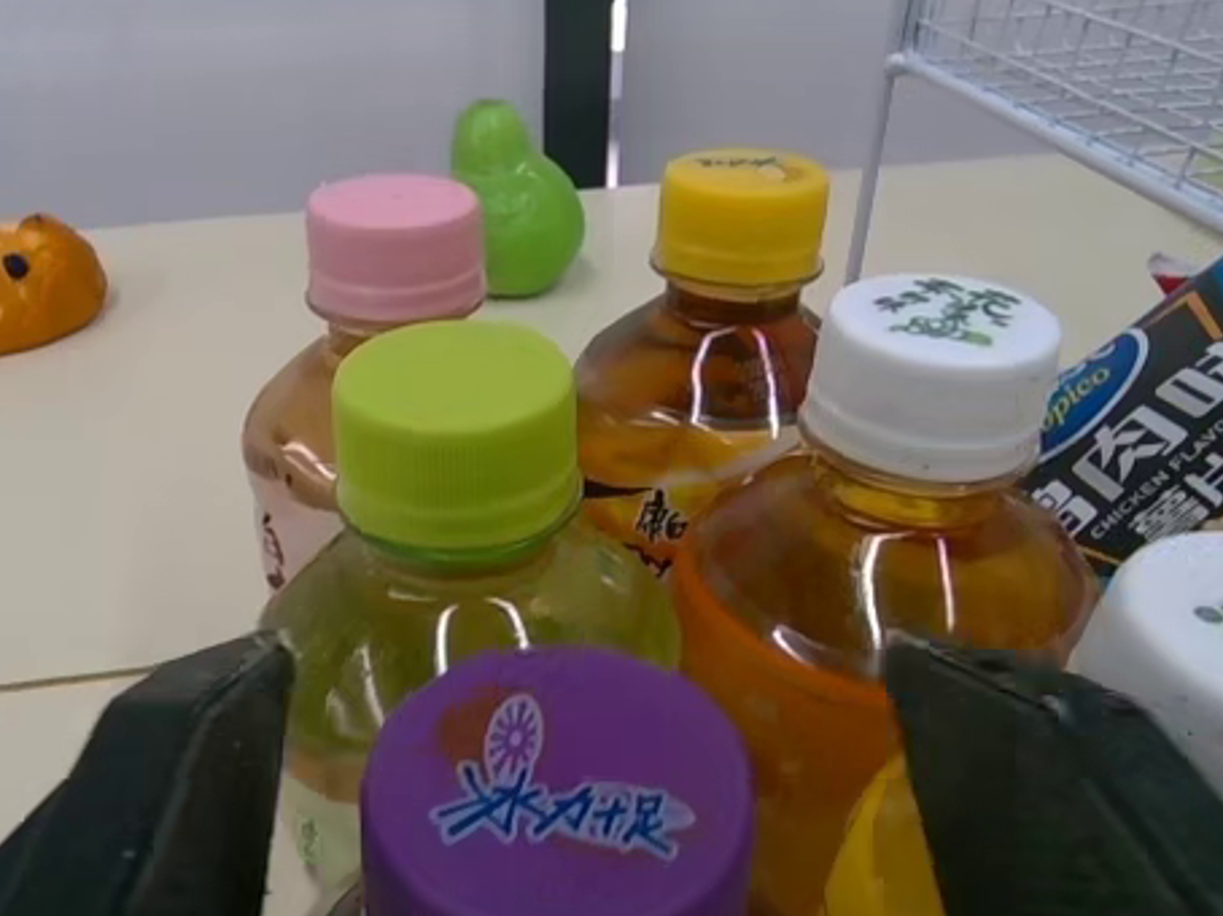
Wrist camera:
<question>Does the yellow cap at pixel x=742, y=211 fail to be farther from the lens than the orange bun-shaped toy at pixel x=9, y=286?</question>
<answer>Yes</answer>
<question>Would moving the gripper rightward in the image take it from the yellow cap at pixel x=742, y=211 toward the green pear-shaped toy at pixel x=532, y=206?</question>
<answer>No</answer>
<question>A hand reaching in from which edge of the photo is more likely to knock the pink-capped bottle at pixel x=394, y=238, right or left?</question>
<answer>Left</answer>
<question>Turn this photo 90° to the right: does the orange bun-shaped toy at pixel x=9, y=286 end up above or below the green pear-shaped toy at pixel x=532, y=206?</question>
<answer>Above</answer>
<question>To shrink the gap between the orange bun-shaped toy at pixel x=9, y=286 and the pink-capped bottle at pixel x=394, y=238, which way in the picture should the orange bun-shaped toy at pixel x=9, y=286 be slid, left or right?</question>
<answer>Right</answer>
